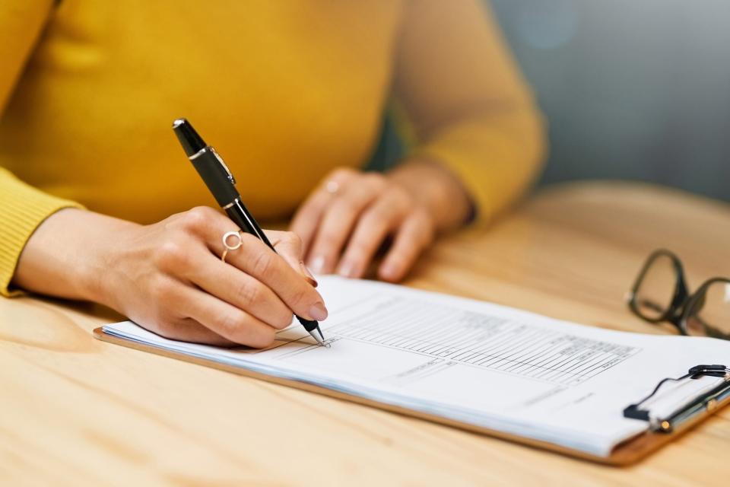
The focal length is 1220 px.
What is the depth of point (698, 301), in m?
0.665
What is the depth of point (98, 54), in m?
0.699
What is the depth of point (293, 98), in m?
0.792
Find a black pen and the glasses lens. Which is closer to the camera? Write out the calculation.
Black pen: pixel (226, 193), depth ≈ 57.6 cm
Glasses lens: pixel (656, 288), depth ≈ 71.6 cm
Compare the depths: 57.6 < 71.6
Closer to the camera: black pen
